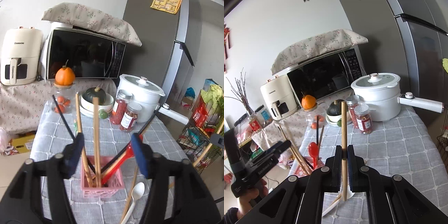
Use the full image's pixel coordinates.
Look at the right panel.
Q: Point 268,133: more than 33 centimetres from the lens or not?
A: yes
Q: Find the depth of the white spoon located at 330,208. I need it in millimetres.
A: 206 millimetres
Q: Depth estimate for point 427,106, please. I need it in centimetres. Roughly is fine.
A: 30 centimetres
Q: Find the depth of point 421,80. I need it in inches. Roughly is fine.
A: 17 inches
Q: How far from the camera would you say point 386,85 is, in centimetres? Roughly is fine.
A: 36 centimetres
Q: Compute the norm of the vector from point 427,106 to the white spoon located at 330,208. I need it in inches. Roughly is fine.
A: 19 inches
